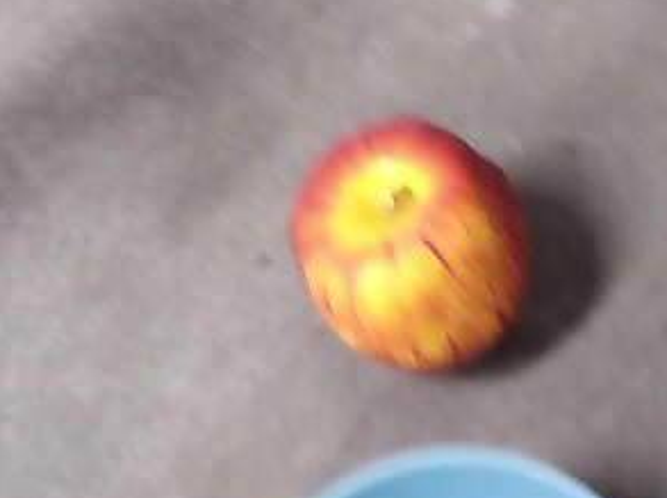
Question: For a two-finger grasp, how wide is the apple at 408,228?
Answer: 6.8 cm

